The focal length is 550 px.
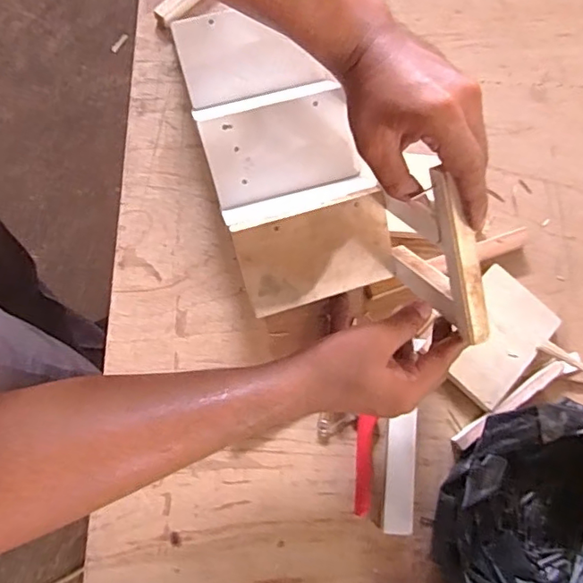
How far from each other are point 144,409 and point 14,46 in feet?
4.58

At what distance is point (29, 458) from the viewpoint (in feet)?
1.10

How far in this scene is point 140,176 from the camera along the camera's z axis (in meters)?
0.60

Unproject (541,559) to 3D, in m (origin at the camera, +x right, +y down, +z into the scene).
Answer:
(0.238, 0.254, 0.515)

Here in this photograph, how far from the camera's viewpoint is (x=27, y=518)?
0.33 m

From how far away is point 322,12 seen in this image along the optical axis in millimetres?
350

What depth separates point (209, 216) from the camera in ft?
1.95

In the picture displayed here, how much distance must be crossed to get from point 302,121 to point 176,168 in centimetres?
15.8

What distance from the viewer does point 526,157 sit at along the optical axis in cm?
61.9

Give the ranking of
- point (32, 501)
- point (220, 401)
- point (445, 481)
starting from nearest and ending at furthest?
point (32, 501) → point (220, 401) → point (445, 481)

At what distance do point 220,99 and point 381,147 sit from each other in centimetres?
27.5

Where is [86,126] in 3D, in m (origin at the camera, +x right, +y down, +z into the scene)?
(-0.508, -0.412, 1.396)

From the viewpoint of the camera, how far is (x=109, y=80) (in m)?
1.41

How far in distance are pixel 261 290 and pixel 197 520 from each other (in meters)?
0.22

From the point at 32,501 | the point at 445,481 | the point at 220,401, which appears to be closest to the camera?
the point at 32,501

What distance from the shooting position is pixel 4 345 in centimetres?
66.5

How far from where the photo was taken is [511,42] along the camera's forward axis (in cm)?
65.2

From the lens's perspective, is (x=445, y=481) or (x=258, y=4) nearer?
(x=258, y=4)

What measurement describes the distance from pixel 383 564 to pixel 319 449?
120 mm

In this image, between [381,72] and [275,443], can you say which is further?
[275,443]

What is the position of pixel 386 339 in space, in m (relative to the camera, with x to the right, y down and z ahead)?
(0.071, 0.035, 0.407)

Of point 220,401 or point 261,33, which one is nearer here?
point 220,401

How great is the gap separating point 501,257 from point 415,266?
0.14 metres
